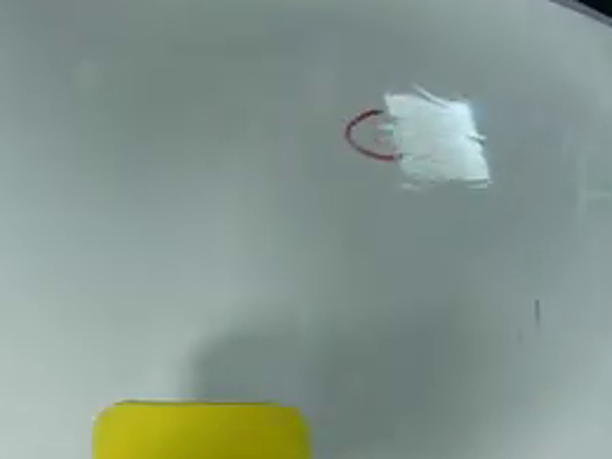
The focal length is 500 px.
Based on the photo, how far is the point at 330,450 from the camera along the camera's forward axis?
0.178 metres

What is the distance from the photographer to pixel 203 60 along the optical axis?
22.3 centimetres

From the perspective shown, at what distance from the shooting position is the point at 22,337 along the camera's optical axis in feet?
0.527

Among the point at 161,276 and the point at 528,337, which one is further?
the point at 528,337

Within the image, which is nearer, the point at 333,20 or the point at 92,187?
the point at 92,187

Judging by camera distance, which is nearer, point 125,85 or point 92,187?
point 92,187

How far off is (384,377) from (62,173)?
0.513 ft

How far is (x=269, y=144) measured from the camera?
8.46 inches

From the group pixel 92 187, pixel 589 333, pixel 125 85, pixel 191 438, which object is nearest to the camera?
pixel 191 438

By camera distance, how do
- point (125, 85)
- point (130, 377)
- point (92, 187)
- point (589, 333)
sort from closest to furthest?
point (130, 377) < point (92, 187) < point (125, 85) < point (589, 333)

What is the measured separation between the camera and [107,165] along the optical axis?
0.633ft

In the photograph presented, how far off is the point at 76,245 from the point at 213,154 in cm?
6.8

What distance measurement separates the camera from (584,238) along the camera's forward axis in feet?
0.832

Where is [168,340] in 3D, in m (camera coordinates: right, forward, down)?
(-0.051, 0.176, 0.041)

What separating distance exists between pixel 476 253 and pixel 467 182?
3.6 centimetres

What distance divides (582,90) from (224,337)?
0.294 meters

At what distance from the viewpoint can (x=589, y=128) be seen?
0.288 meters

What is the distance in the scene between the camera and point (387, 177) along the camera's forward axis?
225 millimetres

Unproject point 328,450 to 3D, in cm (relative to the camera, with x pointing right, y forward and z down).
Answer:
(1.1, 17.8, 8.4)

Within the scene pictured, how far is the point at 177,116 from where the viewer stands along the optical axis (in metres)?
0.209

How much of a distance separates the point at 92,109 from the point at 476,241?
0.183m

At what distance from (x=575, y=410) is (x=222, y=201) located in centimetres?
20.1

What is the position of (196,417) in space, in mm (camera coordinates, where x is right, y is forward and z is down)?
(-22, 95, 39)
